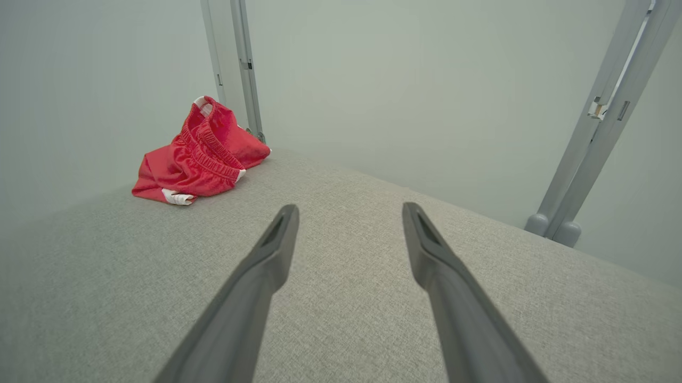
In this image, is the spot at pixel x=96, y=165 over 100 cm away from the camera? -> No
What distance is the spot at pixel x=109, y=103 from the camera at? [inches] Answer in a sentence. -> The camera is separated from the spot at pixel x=109, y=103 by 23.7 in.
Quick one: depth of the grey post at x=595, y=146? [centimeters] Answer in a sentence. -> Relative to the camera, the grey post at x=595, y=146 sits at a depth of 44.6 cm.
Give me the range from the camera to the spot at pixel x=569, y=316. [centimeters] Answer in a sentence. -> The camera sees the spot at pixel x=569, y=316 at a depth of 21.5 cm.
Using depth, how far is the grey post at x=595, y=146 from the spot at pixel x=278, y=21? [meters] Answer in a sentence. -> The vector from the grey post at x=595, y=146 to the spot at pixel x=278, y=21 has a length of 0.779 m.
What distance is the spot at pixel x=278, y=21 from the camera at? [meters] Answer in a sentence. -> The spot at pixel x=278, y=21 lies at roughly 0.704 m from the camera.
